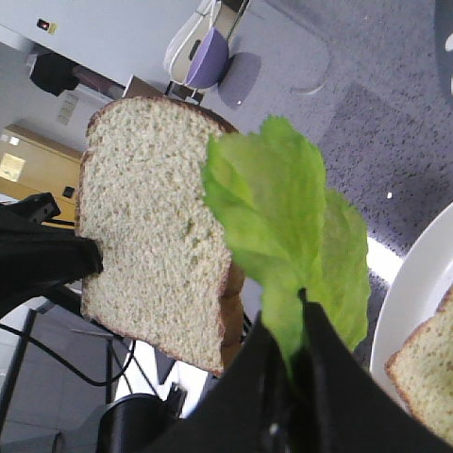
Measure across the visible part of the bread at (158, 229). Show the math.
Actual size ≈ 13.9 cm
Opposite edges: (150, 98), (166, 352)
Apparent size = sqrt((166 - 150)^2 + (352 - 98)^2) = 255 px
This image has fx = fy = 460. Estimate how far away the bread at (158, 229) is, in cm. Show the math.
Depth = focal length * actual size / apparent size = 460 * 13.9 / 255 = 25.1 cm
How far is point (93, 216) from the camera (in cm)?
27.1
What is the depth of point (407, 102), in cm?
36.4
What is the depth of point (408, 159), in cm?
33.5
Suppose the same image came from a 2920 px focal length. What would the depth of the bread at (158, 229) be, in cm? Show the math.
Depth = focal length * actual size / apparent size = 2920 * 13.9 / 255 = 159.2 cm
